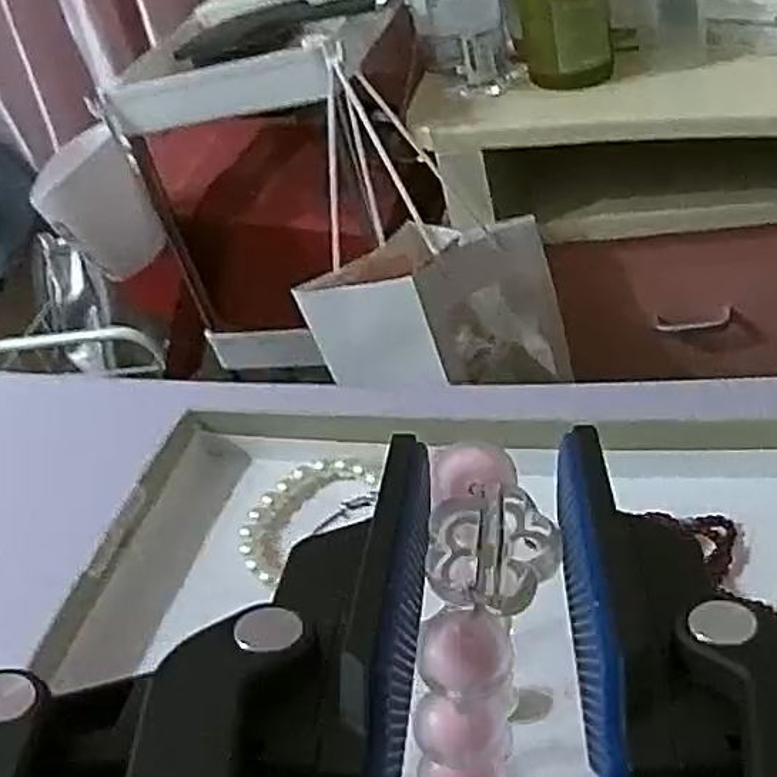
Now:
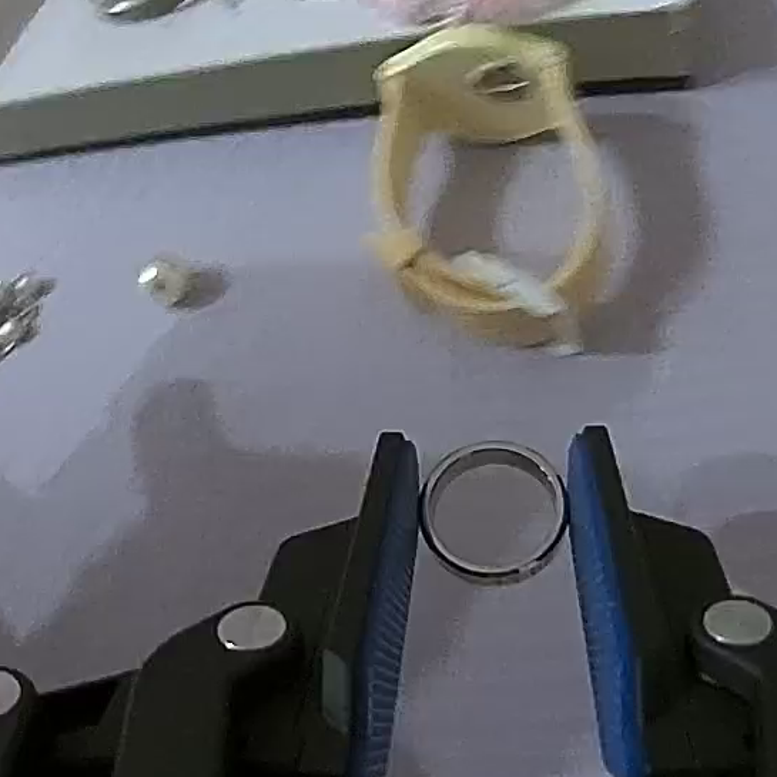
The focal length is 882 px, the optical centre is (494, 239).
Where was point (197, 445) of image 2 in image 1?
out of view
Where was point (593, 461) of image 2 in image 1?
on the gripper
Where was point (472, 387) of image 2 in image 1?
out of view
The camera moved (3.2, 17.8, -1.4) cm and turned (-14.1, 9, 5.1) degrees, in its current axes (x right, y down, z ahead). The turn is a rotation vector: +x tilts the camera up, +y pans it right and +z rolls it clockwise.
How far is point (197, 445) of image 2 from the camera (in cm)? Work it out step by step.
Same point in image 1: out of view, so can't triangulate
Depth ≈ 18.9 cm
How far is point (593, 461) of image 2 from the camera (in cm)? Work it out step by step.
Same point in image 1: it moves with the camera, so can't triangulate
Depth ≈ 10.9 cm
